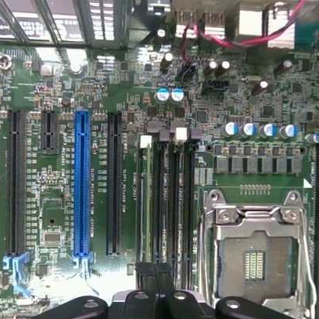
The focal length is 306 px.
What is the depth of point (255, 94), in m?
0.205
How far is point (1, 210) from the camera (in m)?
0.193
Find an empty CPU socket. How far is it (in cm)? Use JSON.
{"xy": [255, 258], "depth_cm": 20.6}
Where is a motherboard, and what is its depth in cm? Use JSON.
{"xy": [88, 181], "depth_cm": 19.6}
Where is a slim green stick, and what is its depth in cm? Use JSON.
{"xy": [147, 196], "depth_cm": 20.0}
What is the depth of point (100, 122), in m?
0.198
